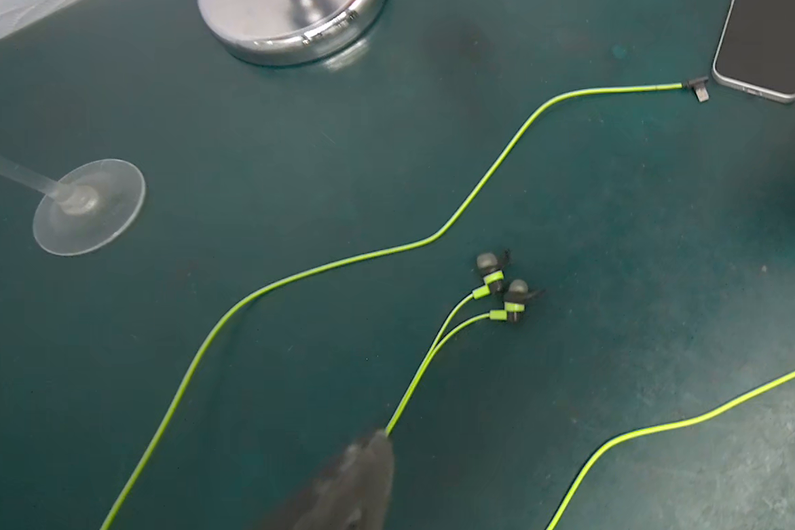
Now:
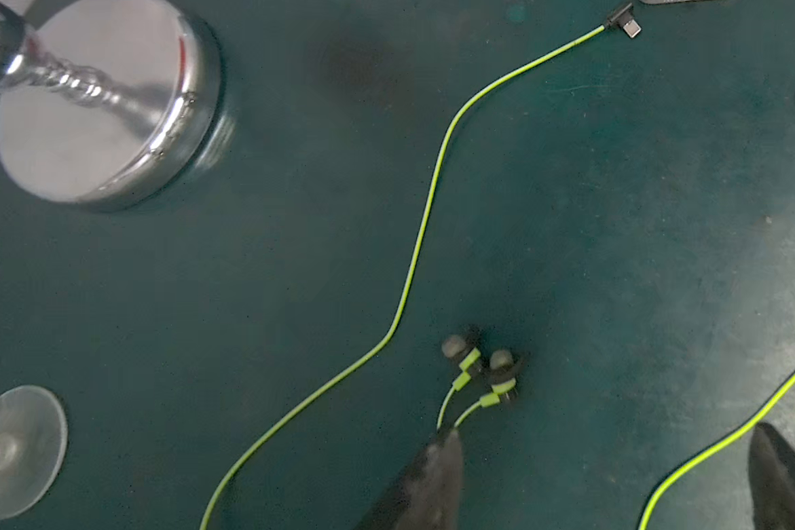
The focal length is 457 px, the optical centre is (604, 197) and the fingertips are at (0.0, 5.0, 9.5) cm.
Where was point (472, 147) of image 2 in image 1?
[552, 127]
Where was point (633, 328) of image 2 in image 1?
[631, 308]
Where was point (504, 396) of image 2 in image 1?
[512, 314]
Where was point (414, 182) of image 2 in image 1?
[496, 135]
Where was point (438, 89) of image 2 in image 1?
[542, 78]
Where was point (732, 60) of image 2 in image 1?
[769, 146]
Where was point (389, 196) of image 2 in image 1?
[473, 137]
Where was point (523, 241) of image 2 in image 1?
[567, 209]
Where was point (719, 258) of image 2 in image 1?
[717, 281]
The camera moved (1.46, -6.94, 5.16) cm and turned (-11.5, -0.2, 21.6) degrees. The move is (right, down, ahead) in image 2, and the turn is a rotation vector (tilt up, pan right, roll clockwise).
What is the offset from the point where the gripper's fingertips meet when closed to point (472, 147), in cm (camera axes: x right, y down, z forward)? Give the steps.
Match in image 1: (552, 127)
Lens distortion: small
Corrected for the turn = (552, 127) rotated by (11.5, 0.2, -21.6) degrees = (510, 57)
Shift in y = 57 - 147 = -90 px
Pixels from centre = 57 - 197 = -140 px
Depth = (focal length · move down - pixels from centre · move ahead) / shift = (457 · (-6.94) - (-140) · 5.16) / (-90) = (-3171.58 - (-722.4)) / (-90) = -2449.18 / (-90) = 27.2 cm
Right of the camera ≈ -7.8 cm
Down from the camera ≈ -2.8 cm
Offset = (right, down, depth) - fingertips = (-7.8, -2.8, 27.2) - (0.0, 5.0, 9.5) = (-7.8, -7.8, 17.7) cm
Between the fingers? no
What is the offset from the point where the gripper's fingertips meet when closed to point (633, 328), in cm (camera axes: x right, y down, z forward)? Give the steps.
Match in image 1: (631, 308)
Lens distortion: small
Corrected for the turn = (631, 308) rotated by (11.5, 0.2, -21.6) degrees = (653, 199)
Shift in y = 199 - 328 = -129 px
Pixels from centre = 199 - 197 = 2 px
Depth = (focal length · move down - pixels from centre · move ahead) / shift = (457 · (-6.94) - 2 · 5.16) / (-129) = (-3171.58 - 10.32) / (-129) = -3181.9 / (-129) = 24.7 cm
Right of the camera ≈ 1.6 cm
Down from the camera ≈ 6.7 cm
Offset = (right, down, depth) - fingertips = (1.6, 6.7, 24.7) - (0.0, 5.0, 9.5) = (1.6, 1.7, 15.2) cm
Between the fingers? no
